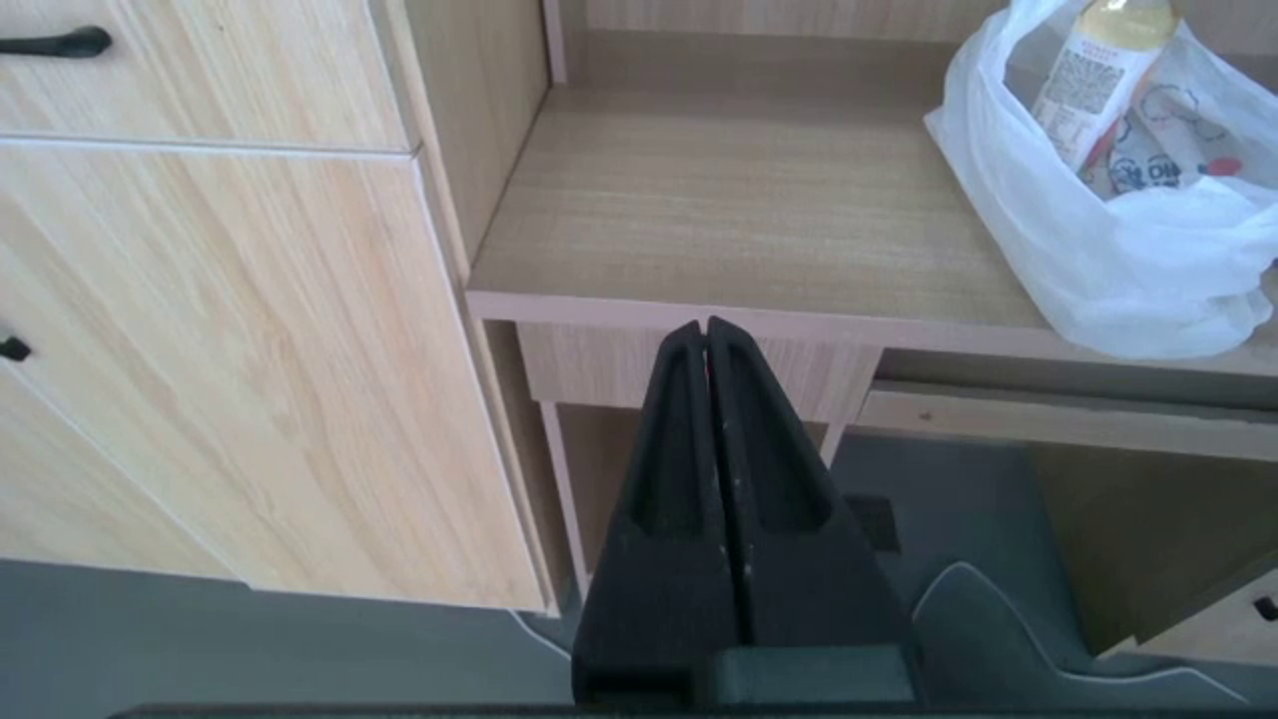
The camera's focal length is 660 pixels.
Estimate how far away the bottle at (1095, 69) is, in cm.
51.3
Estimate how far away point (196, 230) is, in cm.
46.5
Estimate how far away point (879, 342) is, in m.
0.50
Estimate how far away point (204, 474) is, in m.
0.71
